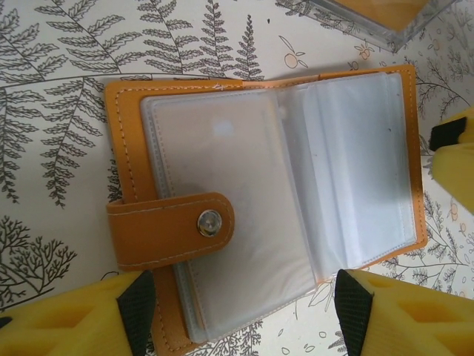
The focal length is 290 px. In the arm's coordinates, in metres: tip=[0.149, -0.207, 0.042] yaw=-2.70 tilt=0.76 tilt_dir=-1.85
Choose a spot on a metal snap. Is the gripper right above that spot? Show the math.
Metal snap: pixel (209, 222)
Where the gripper would land: (216, 272)
Error right in the picture: about -0.007 m
Error up in the picture: about 0.020 m
Picture right, in the arm's axes = (cos(yaw), sin(yaw)) = (cos(-2.70), sin(-2.70)) = (-0.904, -0.427)
Picture up, in the arm's axes = (-sin(yaw), cos(yaw)) = (0.427, -0.904)
Move = error right * picture right + error up * picture up = -0.007 * (-0.904, -0.427) + 0.020 * (0.427, -0.904) = (0.015, -0.015) m
New position = tip + move = (0.149, -0.207) + (0.015, -0.015) = (0.164, -0.222) m
Length of the move = sqrt(0.015^2 + (-0.015)^2) = 0.021 m
Lined up (within 0.02 m)? 0.021 >= 0.02, so no
